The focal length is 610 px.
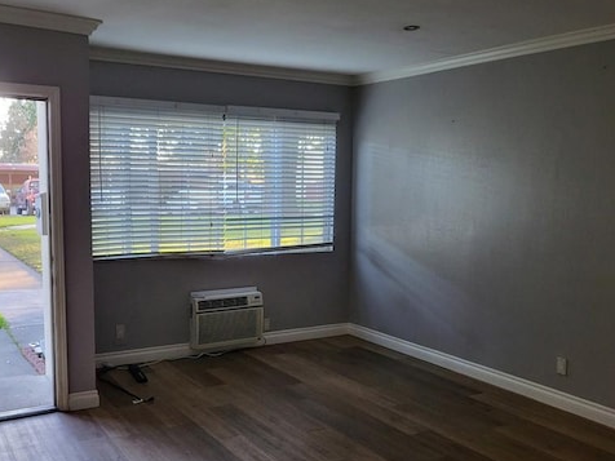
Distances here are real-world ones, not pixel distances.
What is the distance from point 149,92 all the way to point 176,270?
144 cm

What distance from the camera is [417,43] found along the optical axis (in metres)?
4.22

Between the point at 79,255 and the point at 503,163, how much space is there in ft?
9.77

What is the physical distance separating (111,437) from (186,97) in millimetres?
2717

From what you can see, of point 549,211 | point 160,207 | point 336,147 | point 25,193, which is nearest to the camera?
point 549,211

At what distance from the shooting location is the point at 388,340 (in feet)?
18.2

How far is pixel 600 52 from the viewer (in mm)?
3866

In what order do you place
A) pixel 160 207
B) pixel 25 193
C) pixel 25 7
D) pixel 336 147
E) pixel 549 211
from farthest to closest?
1. pixel 25 193
2. pixel 336 147
3. pixel 160 207
4. pixel 549 211
5. pixel 25 7

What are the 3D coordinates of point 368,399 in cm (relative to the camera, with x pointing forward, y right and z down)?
(420, 42, 117)

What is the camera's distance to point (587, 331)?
3952mm

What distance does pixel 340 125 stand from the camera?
5809 millimetres

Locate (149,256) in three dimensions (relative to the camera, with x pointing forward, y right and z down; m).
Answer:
(4.88, -1.27, 0.21)

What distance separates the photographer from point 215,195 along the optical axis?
516cm

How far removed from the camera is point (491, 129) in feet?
14.9

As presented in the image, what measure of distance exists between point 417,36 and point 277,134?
5.79ft

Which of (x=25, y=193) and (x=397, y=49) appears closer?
(x=397, y=49)

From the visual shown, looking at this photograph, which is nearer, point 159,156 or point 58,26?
point 58,26

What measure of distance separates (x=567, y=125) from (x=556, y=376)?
1657mm

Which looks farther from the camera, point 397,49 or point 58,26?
point 397,49

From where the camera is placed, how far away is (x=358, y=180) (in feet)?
19.2

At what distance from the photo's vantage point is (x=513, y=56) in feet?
14.3

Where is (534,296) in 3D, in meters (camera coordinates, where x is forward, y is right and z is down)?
(4.28, 1.56, 0.46)

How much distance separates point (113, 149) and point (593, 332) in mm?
3603
